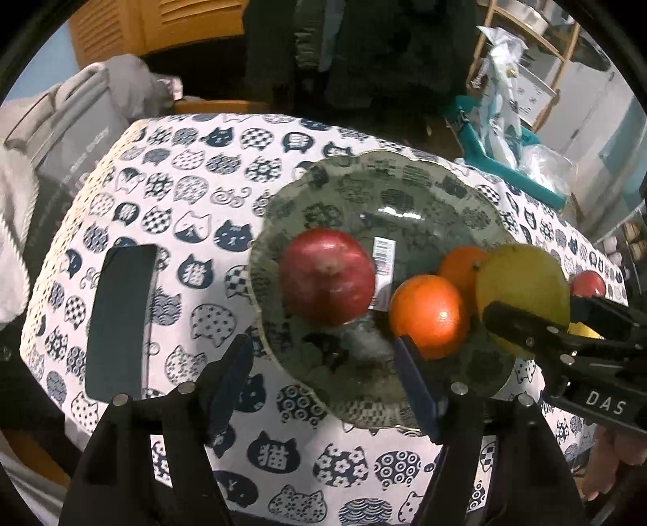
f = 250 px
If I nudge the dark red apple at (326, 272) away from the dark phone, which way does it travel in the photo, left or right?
Right

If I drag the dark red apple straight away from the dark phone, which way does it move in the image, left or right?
Right

